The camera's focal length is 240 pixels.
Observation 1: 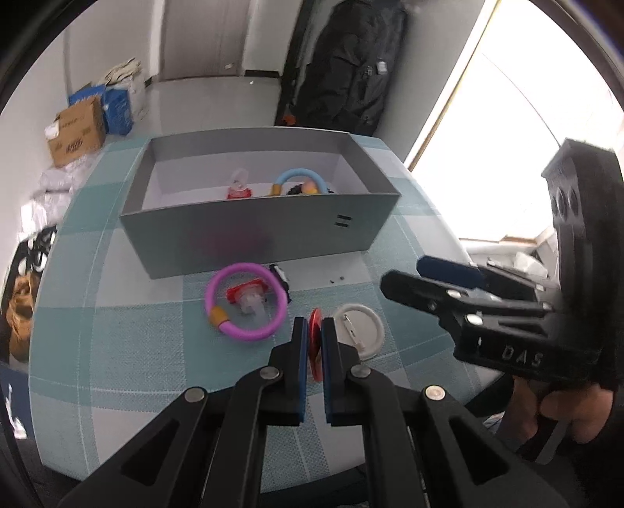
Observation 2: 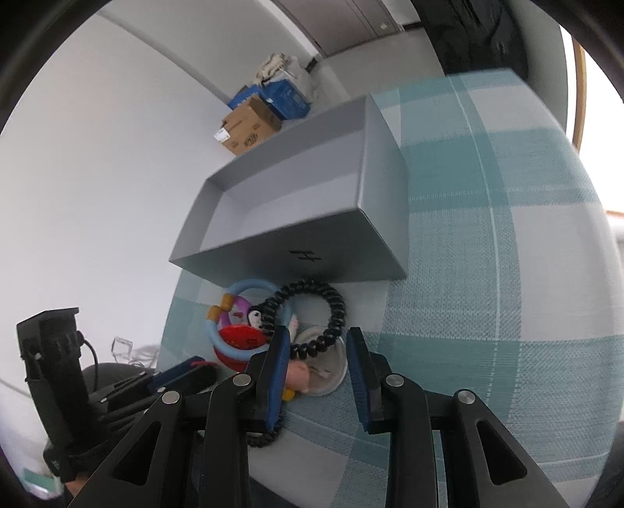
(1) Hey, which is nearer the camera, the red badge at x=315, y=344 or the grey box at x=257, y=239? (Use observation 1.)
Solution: The red badge is closer.
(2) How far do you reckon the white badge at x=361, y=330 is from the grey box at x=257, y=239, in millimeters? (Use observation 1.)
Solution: About 93 millimeters apart.
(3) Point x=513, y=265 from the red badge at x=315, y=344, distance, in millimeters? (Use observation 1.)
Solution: About 1458 millimeters apart.
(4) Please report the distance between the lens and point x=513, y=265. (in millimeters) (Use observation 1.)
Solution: 1009 millimeters, roughly.
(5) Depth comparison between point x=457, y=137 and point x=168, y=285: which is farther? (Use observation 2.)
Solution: Point x=168, y=285 is farther.
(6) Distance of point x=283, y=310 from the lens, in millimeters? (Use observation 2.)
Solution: Point x=283, y=310 sits about 159 millimeters away.
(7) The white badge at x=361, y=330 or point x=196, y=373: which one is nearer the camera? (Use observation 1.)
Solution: Point x=196, y=373 is the nearer one.
